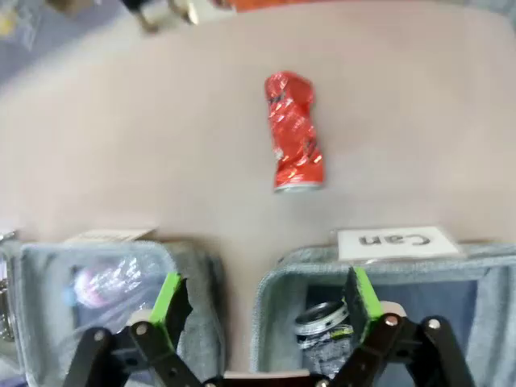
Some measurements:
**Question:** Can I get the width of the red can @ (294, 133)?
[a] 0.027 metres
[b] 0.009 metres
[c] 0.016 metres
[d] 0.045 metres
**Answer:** d

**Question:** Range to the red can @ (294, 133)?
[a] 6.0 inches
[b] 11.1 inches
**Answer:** b

